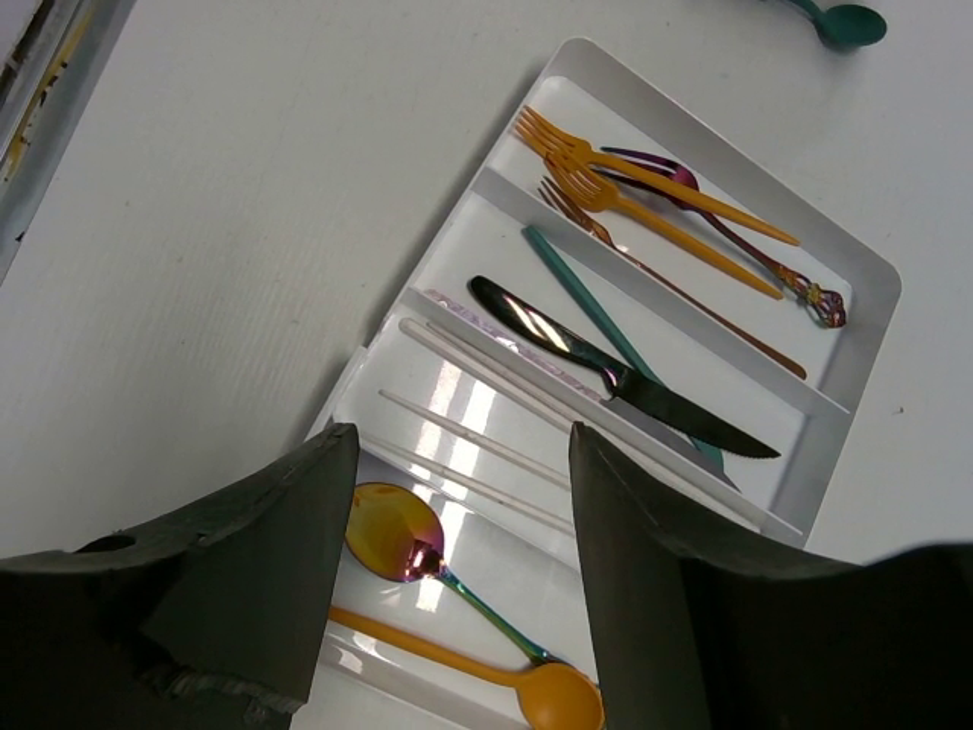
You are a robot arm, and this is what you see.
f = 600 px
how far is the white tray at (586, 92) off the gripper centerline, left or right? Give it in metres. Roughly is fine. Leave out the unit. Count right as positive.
0.07
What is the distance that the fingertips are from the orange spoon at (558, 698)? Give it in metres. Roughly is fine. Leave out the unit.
0.23
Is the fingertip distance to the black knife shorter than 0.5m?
yep
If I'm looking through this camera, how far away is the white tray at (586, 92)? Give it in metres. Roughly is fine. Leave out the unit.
0.37
